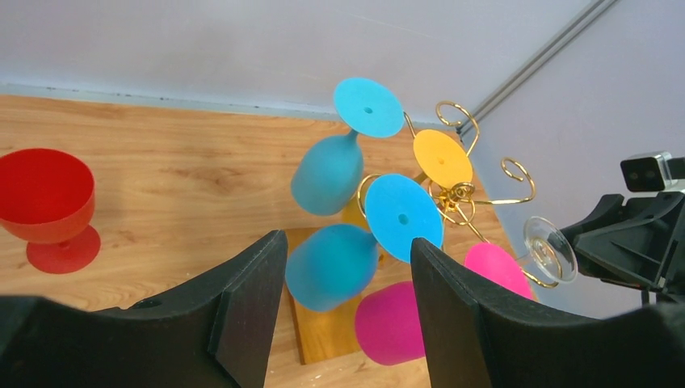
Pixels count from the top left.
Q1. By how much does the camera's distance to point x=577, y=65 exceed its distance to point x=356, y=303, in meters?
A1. 0.202 m

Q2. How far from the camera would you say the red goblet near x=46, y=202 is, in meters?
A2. 0.379 m

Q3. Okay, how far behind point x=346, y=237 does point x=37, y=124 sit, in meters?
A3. 0.174 m

